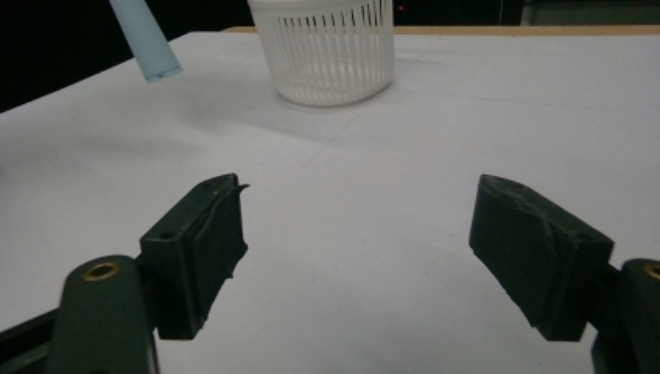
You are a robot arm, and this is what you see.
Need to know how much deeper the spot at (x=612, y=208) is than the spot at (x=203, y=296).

10.0 cm

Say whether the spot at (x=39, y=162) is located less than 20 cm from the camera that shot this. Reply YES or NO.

NO

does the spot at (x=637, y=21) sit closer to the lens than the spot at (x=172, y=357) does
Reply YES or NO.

NO

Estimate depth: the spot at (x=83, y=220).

24.3 cm

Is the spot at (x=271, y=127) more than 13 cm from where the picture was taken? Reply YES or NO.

YES

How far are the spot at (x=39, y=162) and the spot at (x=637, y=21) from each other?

179.8 cm

